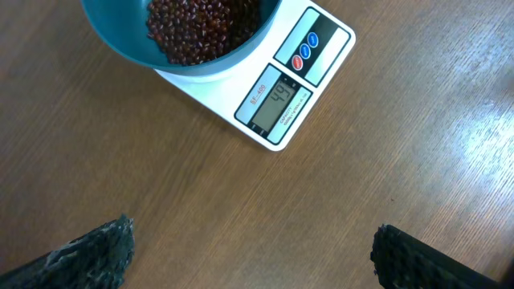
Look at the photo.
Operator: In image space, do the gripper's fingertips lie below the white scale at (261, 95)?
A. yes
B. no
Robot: A
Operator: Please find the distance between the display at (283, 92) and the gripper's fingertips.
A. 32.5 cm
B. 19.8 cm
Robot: B
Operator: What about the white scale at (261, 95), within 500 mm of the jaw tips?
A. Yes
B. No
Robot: A
